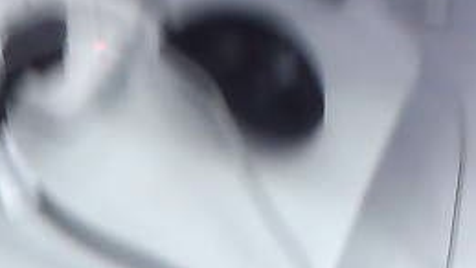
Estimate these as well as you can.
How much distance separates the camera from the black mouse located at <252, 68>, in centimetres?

46.4 cm

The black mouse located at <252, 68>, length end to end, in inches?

3.9 in

